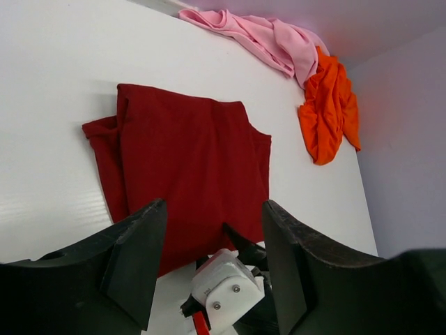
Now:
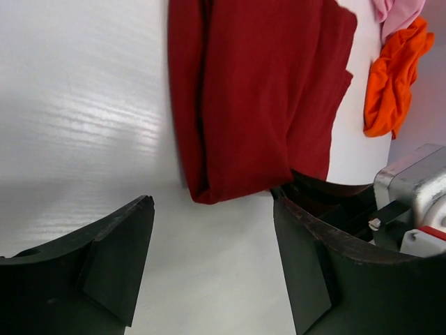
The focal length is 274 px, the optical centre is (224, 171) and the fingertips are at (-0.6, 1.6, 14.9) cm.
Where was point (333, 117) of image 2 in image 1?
[266, 172]
